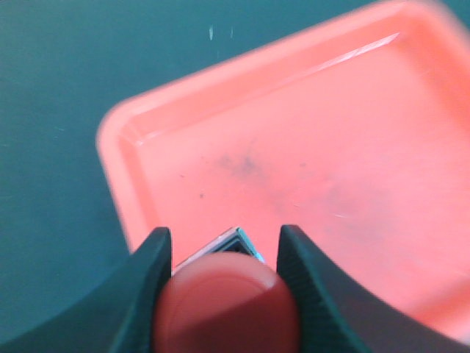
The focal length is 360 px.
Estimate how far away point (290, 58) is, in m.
0.330
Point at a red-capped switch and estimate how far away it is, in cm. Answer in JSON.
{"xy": [228, 303], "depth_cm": 8.9}
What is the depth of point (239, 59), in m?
0.323
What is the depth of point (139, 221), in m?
0.274
